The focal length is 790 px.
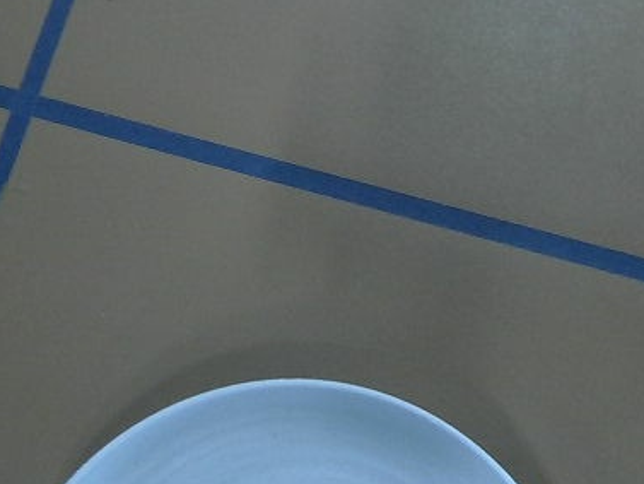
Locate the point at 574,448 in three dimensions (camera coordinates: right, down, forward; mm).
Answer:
(106, 87, 327)

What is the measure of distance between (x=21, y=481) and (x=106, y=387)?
52 mm

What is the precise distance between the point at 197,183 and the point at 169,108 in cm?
3.7

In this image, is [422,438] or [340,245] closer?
[422,438]

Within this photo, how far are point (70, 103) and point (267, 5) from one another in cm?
9.8

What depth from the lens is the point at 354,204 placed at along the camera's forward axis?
0.348 metres

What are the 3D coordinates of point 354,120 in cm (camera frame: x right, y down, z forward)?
(1.4, -5.4, 35.1)

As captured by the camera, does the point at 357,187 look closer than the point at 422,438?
No

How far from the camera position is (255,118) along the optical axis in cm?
35.6

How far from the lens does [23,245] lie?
1.188ft

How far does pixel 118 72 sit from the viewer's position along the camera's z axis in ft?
1.200

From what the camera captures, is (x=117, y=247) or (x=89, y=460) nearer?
(x=89, y=460)

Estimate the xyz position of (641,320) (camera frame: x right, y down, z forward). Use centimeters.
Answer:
(13.7, 3.4, 32.8)

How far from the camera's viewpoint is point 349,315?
344 mm

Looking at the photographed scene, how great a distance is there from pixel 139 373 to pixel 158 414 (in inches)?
1.24

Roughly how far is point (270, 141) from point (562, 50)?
0.450 feet

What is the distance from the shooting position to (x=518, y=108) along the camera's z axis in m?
0.343

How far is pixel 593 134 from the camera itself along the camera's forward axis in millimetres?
338

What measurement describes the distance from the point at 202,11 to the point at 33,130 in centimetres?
9.2

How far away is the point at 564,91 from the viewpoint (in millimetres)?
341

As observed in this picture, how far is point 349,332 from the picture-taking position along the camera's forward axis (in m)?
0.343
